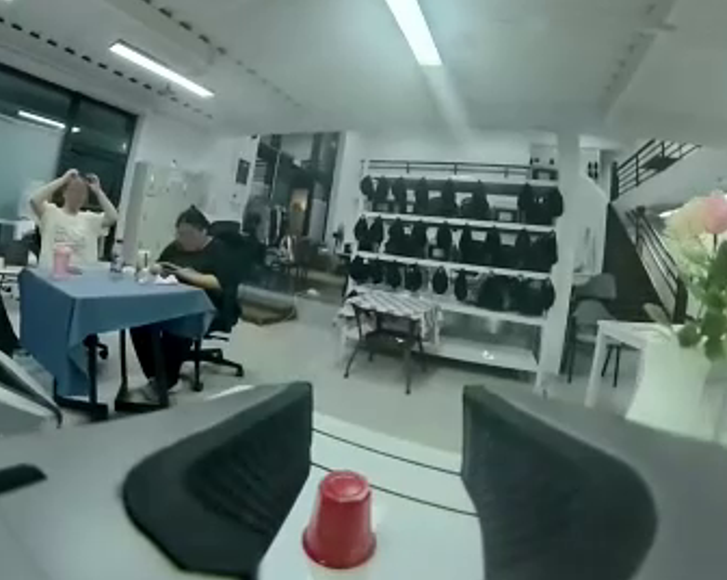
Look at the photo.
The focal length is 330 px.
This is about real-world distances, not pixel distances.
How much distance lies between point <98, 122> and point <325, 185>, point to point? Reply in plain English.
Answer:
Straight-line distance, point <98, 122> to point <325, 185>: 352 cm.
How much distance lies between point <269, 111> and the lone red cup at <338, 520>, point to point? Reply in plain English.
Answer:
Straight-line distance, point <269, 111> to the lone red cup at <338, 520>: 506 cm.
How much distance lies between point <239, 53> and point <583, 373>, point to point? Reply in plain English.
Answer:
Straight-line distance, point <239, 53> to point <583, 373>: 496 cm.
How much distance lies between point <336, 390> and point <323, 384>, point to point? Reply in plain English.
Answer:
Straight-line distance, point <336, 390> to point <323, 384>: 13 cm.
